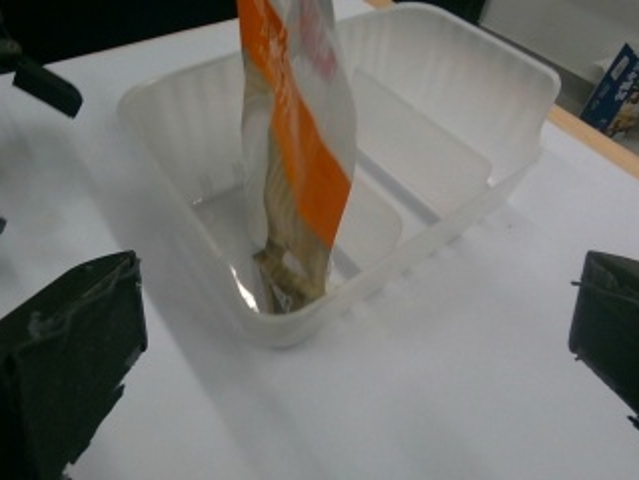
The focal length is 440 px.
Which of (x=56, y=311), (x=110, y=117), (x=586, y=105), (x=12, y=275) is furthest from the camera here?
(x=586, y=105)

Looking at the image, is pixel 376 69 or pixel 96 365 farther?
pixel 376 69

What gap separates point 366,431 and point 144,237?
0.180m

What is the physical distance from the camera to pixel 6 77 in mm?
368

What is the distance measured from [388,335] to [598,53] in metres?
1.632

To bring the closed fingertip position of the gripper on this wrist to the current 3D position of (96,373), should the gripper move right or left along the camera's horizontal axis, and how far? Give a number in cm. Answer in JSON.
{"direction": "left", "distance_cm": 4.5}

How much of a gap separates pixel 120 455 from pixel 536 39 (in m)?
1.852

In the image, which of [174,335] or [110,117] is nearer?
[174,335]

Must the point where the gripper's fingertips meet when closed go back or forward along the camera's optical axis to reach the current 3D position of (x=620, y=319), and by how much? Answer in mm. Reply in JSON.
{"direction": "back", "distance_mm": 38}

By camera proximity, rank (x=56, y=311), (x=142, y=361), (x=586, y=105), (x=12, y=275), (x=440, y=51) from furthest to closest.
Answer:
(x=586, y=105), (x=440, y=51), (x=12, y=275), (x=142, y=361), (x=56, y=311)

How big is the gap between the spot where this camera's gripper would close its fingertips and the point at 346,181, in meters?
0.050

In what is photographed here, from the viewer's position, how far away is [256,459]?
0.678ft

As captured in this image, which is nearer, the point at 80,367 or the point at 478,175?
the point at 80,367

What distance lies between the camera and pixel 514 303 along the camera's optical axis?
26.8 cm

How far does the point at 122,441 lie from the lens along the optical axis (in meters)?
0.208

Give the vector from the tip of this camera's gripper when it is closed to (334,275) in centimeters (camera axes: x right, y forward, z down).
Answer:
(0.1, 15.9, 1.5)

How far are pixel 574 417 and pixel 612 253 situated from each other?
0.129 meters

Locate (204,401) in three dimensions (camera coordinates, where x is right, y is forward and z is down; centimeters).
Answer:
(-5.9, 22.2, 8.2)

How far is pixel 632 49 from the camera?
127.3 centimetres

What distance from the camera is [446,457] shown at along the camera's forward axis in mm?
212

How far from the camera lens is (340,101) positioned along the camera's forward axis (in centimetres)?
14.3

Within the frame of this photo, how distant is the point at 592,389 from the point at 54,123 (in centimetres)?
41.2

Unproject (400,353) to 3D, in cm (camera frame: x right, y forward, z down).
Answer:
(4.5, 24.3, 6.3)

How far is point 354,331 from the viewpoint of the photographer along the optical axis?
9.81 inches

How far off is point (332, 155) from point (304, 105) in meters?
0.020

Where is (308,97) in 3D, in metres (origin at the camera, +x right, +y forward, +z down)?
(-0.004, 0.147, -0.048)

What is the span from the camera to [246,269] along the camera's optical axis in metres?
0.270
